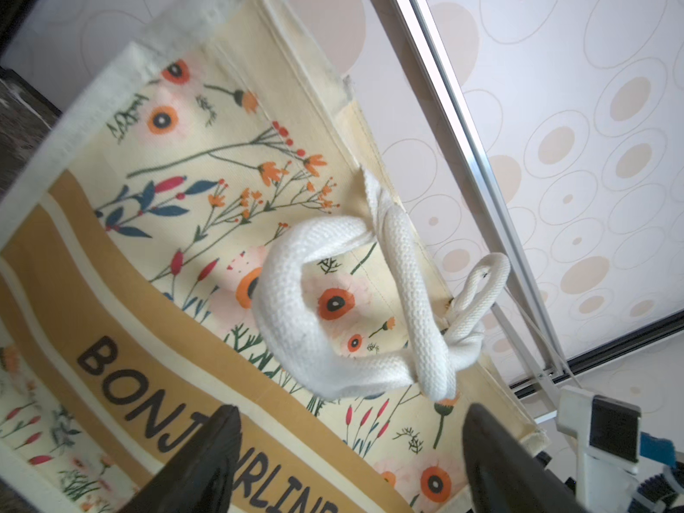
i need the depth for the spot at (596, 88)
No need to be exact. 43 cm
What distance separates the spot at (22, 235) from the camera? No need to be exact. 15 cm
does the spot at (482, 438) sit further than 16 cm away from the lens no
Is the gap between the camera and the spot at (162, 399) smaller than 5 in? no
